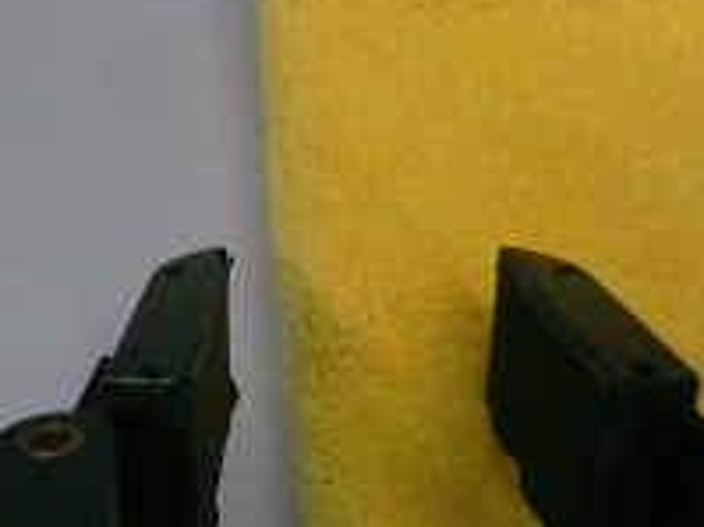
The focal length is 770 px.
What's the range from the camera to the point at (26,344) in centimetres? Round it. Number only.
Answer:
13
Guess how far the point at (666,447) is from the lens. Use centimetres. Round it. Number only.
Answer:
7
I wonder if the point at (397,316) is further away from the camera than the point at (122,114). Reply YES or NO.
Answer:
NO
From the camera's point of view, is the point at (203,129) or the point at (245,496) farther away?
Answer:
point at (203,129)
